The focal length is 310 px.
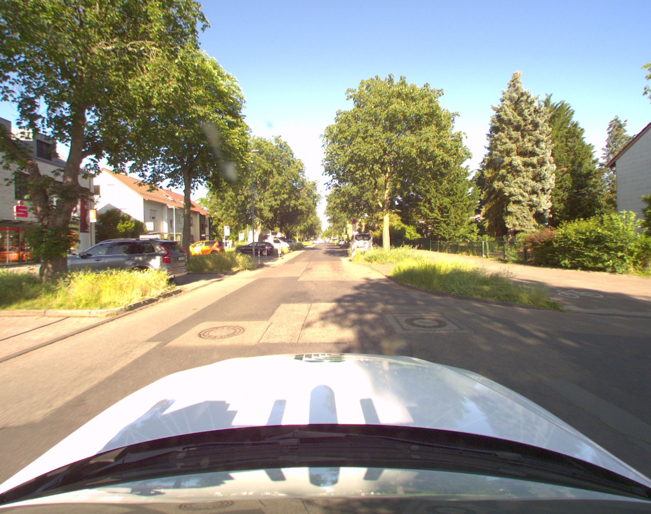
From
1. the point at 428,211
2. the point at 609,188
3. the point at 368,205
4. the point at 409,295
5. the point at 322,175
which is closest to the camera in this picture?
the point at 409,295

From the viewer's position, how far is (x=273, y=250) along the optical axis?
104 feet

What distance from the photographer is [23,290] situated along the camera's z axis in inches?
307

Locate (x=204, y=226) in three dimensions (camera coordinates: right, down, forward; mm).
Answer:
(-21605, -5380, 53438)

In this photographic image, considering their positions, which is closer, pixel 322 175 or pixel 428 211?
pixel 322 175

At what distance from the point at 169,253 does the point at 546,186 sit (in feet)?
95.4

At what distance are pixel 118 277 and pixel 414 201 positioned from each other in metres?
24.6

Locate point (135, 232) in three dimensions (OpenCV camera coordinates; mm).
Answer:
(-22150, -2896, 34865)

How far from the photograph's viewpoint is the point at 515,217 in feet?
89.8

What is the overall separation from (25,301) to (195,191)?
43.0ft

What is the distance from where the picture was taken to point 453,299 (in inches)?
307

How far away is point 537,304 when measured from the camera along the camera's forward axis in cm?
717

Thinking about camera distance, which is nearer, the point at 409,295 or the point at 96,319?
the point at 96,319

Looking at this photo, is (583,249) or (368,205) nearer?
(583,249)

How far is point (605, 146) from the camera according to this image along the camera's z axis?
27.9 m

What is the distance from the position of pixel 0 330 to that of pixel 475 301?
9.81m

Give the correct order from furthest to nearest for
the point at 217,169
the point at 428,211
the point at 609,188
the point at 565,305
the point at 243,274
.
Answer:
the point at 609,188 → the point at 428,211 → the point at 217,169 → the point at 243,274 → the point at 565,305

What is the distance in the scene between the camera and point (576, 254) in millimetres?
11764

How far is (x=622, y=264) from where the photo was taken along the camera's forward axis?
10.5m

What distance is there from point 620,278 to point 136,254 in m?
15.4

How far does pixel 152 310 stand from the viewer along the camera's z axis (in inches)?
289

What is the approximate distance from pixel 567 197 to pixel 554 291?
32.1 m

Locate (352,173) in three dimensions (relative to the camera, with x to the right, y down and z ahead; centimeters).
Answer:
(160, -511, 1874)
